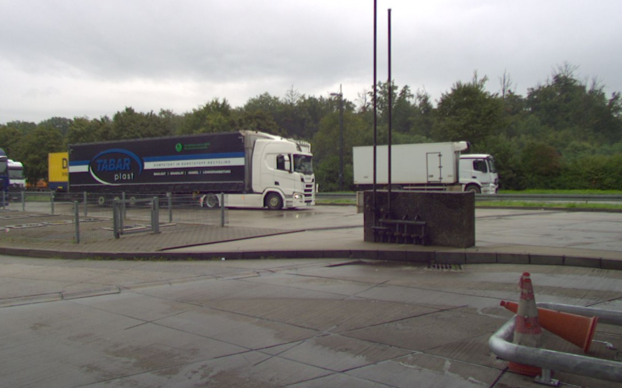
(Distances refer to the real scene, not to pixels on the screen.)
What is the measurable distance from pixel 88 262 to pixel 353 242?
17.8ft

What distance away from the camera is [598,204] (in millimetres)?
25673

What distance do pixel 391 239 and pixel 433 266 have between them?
4.35 feet

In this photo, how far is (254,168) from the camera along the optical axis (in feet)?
84.8

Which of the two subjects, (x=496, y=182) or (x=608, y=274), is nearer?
(x=608, y=274)

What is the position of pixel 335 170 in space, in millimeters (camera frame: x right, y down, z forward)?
(2177, -2151, 47388)

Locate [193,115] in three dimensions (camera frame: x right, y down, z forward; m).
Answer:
(-13.33, -8.63, 56.14)

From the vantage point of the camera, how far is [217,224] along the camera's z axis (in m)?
14.5

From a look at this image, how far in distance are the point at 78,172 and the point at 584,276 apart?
29.8m

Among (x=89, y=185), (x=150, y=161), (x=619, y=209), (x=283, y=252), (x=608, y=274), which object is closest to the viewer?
(x=608, y=274)

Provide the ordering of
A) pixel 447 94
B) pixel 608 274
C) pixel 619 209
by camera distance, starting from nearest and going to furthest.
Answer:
pixel 608 274, pixel 619 209, pixel 447 94

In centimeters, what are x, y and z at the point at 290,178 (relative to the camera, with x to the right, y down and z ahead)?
(-103, -73, 2514)

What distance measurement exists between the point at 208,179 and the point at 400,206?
17828 millimetres

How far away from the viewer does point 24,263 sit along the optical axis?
30.8 ft

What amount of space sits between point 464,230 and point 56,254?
315 inches

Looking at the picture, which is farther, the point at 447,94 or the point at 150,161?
the point at 447,94

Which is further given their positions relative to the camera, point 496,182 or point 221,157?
point 496,182

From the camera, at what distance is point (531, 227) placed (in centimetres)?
1614

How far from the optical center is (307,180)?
1051 inches

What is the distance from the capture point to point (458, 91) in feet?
150

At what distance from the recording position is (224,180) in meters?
26.5

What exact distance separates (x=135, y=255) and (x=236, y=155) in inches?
665

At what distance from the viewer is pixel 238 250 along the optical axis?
9696 mm
